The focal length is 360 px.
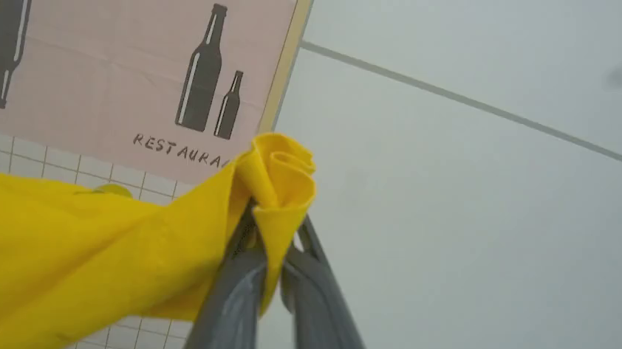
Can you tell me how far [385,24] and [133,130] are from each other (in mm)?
492

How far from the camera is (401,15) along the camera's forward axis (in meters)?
0.701

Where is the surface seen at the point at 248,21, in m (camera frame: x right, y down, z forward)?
(-0.091, -0.226, 0.526)

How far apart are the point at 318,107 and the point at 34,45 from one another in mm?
487

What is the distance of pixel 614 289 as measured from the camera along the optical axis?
1028 mm

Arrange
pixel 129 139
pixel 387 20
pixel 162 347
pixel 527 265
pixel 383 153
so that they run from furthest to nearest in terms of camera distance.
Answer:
pixel 527 265
pixel 383 153
pixel 387 20
pixel 162 347
pixel 129 139

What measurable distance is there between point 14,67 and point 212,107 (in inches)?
11.37

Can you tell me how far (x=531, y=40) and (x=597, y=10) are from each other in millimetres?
160

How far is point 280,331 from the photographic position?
2.354 feet

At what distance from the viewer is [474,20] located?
28.96 inches

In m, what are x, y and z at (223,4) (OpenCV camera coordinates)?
(-0.125, -0.247, 0.512)

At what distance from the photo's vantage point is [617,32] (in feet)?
2.679

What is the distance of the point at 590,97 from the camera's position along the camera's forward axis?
2.768 ft

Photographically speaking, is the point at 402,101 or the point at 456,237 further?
the point at 456,237

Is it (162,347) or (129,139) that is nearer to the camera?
(129,139)

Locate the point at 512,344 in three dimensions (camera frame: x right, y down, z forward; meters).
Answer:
(0.517, 0.441, 1.004)

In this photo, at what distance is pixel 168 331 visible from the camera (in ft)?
1.980

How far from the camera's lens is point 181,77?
0.521 metres

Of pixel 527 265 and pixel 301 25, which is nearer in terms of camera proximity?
pixel 301 25

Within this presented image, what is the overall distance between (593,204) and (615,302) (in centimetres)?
32.1

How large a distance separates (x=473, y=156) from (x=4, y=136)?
2.849 ft

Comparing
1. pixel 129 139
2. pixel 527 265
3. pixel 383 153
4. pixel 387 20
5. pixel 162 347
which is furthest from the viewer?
pixel 527 265

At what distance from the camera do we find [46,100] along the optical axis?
0.483m
